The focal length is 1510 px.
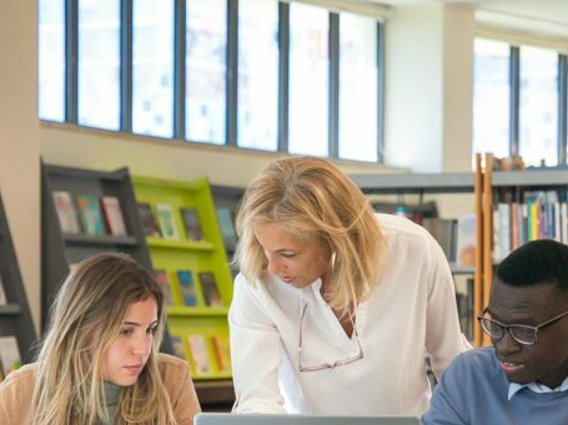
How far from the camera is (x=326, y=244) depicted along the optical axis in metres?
3.39

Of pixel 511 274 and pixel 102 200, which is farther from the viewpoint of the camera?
pixel 102 200

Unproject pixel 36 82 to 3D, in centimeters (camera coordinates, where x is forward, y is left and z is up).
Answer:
(850, 139, 73)

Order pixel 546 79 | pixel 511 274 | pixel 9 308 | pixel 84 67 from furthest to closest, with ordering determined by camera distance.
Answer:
pixel 546 79, pixel 84 67, pixel 9 308, pixel 511 274

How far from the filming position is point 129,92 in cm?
1000

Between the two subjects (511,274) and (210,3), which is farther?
(210,3)

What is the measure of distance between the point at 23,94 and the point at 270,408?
530 cm

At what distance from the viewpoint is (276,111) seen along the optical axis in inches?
448

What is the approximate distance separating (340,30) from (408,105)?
0.81 meters

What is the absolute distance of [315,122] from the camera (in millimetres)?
11762

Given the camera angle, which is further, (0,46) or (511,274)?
(0,46)

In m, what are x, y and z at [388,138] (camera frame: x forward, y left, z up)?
(12.21, -0.84, 0.59)

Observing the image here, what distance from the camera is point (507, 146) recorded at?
517 inches

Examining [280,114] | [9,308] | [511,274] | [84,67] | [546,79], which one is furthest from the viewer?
[546,79]

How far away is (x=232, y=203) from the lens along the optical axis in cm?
1060

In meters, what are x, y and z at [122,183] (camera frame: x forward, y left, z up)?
(9.46, 1.01, 0.18)

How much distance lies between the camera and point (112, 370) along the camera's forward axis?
11.4ft

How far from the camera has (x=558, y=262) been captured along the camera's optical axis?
10.1ft

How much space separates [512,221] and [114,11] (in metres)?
3.95

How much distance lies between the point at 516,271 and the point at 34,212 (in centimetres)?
572

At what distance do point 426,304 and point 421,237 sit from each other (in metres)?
0.16

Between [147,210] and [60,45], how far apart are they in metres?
1.17

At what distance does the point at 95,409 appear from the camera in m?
3.43
